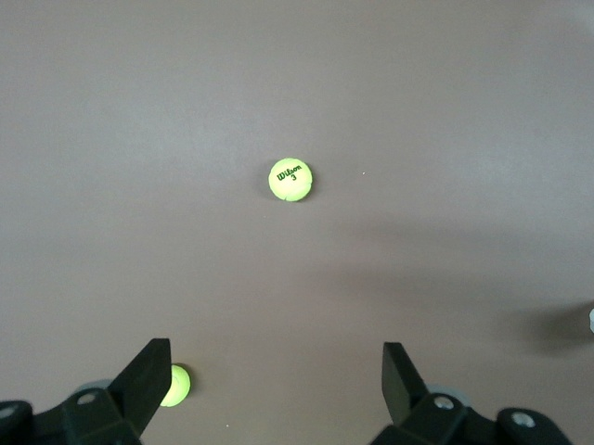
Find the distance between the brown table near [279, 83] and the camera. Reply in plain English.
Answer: The brown table near [279, 83] sits about 0.594 meters away.
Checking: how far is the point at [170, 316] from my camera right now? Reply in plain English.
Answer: Its depth is about 0.652 meters.
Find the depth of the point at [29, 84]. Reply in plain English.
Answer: That's 0.607 meters.
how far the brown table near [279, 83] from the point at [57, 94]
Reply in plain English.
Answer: Around 0.381 meters.
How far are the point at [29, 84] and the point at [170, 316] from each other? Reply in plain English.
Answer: It's about 0.465 meters.
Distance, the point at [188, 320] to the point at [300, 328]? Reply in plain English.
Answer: Approximately 0.203 meters.
